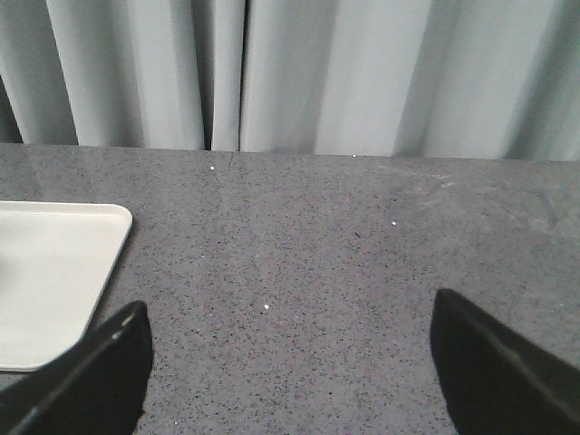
How far from the camera would you say pixel x=41, y=208 is? Answer in cm. Digits only. Answer: 53.5
If I drew a straight line from pixel x=22, y=72 to pixel x=152, y=242, how long would it be? Answer in cm. Digits only. Answer: 33.4
Can you tell how far pixel x=449, y=286 is from the camera? Answer in cm. Digits only. Answer: 46.9
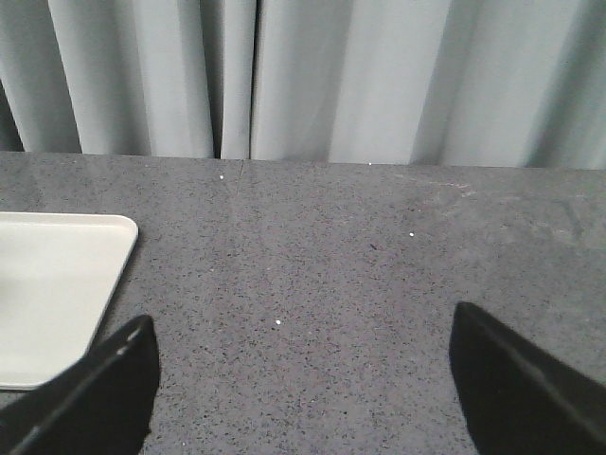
How far from the camera would you say pixel x=104, y=367 is? Answer in cm. Digits only. Answer: 8.8
If I drew a straight line from pixel x=104, y=367 to pixel x=516, y=398, how long would it be? Answer in cm. Digits only. Answer: 7.6
Can you tell how far pixel x=483, y=44 is from the camera? Answer in cm. Digits only. Answer: 61.8
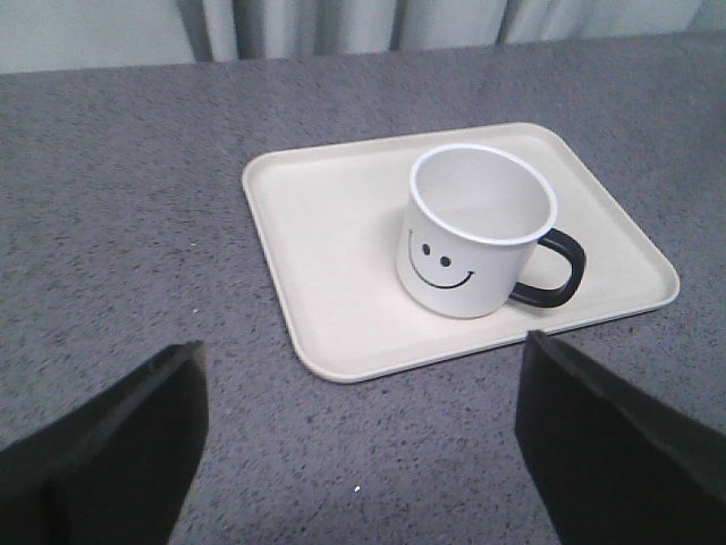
How far from the camera would you say pixel x=20, y=166 is? Answer in cm. Digits only. Answer: 43.6
If I drew a straight line from pixel x=463, y=191 to pixel x=293, y=365, how long would it be? Answer in cm. Digits only. Answer: 16.9
Can you tell how far pixel x=480, y=372 is from the camera? Answer in cm. Digits only. Answer: 36.3
